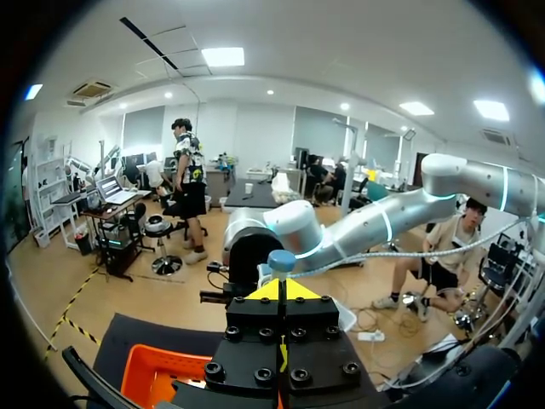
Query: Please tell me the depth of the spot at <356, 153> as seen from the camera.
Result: approx. 175.6cm
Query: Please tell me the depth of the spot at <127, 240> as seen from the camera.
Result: approx. 164.6cm
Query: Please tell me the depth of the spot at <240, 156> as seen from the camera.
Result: approx. 455.2cm
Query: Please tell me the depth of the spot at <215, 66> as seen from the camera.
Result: approx. 214.7cm
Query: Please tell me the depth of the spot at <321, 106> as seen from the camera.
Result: approx. 407.0cm
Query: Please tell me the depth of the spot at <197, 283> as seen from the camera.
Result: approx. 148.7cm
